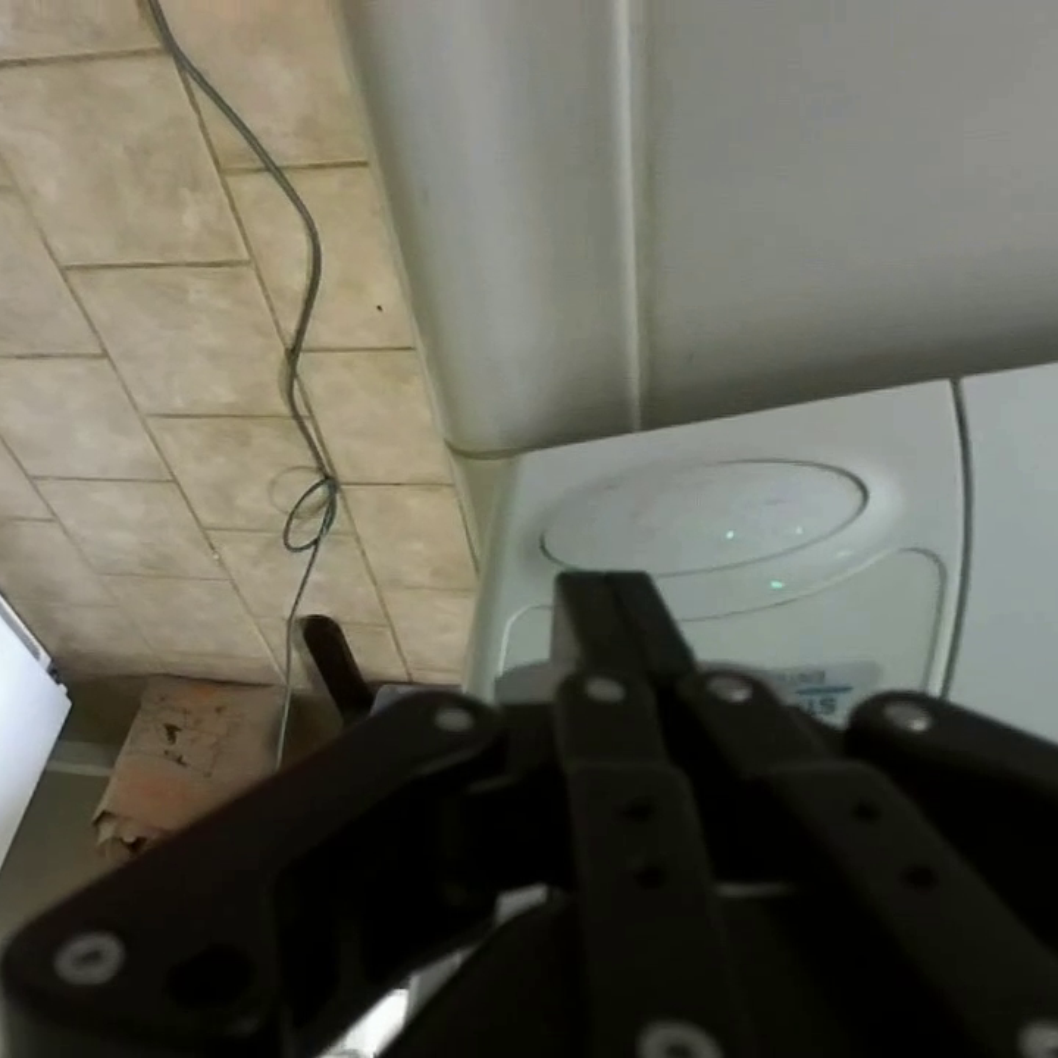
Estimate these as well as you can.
**Question:** Length of the large oval button at pixel (676, 519) (longest side)? In cm, please. Digits only.
**Answer:** 6.3

**Question:** Compute the depth of the large oval button at pixel (676, 519) in camera coordinates. In cm, please. Digits only.
**Answer:** 21.8

